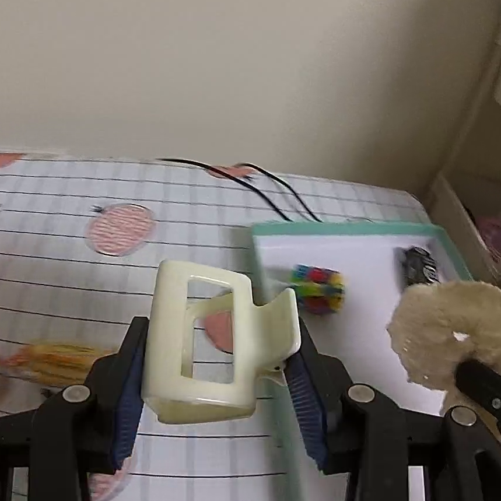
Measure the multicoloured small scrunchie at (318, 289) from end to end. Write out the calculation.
True size ≈ 3.7 cm
Endpoints: (313, 314), (319, 268)
Size in pixels = √((319 - 313)² + (314 - 268)²) = 46 px
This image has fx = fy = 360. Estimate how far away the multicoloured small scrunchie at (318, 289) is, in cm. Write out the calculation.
Distance from the camera = focal length · true size / size in pixels = 360 · 3.7 / 46 = 29.0 cm
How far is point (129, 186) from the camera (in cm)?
37.9
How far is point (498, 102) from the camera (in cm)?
34.9
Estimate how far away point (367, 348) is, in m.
0.270
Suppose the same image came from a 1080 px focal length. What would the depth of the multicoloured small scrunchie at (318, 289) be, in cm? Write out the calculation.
Distance from the camera = focal length · true size / size in pixels = 1080 · 3.7 / 46 = 86.9 cm
